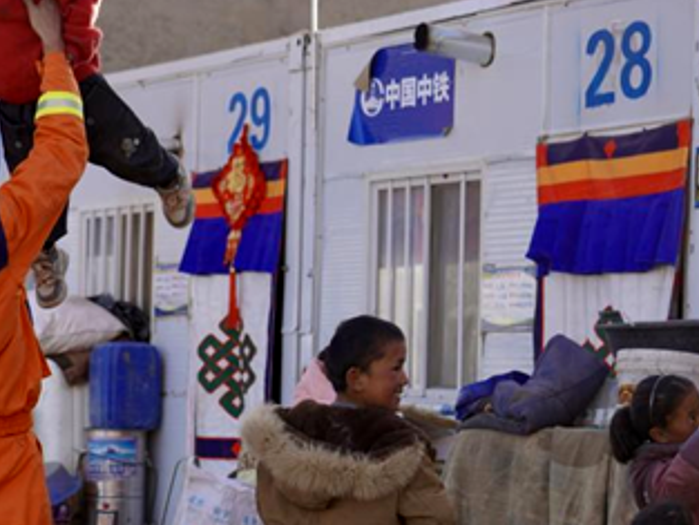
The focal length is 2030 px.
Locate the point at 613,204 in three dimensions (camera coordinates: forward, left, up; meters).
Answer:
(10.08, -1.29, 0.28)

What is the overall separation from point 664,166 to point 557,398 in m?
1.31

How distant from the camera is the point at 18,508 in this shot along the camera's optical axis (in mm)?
5580

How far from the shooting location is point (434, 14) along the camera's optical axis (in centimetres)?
1139

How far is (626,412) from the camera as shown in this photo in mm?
7515

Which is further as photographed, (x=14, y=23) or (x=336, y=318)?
(x=336, y=318)

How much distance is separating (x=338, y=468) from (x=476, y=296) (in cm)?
593

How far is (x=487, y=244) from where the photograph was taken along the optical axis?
11.0 m

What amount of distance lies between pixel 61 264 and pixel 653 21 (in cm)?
401

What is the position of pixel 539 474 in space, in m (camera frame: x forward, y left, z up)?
(8.93, -0.83, -0.93)

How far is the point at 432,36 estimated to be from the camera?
10710 millimetres

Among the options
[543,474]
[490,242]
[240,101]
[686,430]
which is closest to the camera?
[686,430]

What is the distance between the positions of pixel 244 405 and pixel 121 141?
6423 mm

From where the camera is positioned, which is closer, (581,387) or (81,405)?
(581,387)

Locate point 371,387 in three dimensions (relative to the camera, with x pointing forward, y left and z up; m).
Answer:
(5.68, -0.06, -0.35)

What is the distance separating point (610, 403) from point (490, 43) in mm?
2324

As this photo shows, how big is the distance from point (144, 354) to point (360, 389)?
8.10 m

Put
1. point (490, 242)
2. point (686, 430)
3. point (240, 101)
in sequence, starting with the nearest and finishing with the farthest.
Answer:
point (686, 430) → point (490, 242) → point (240, 101)

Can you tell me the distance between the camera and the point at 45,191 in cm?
568

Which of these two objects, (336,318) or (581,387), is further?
(336,318)

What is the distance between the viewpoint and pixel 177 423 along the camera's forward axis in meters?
13.5

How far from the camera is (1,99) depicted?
6324 millimetres

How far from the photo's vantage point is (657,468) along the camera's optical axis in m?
7.19
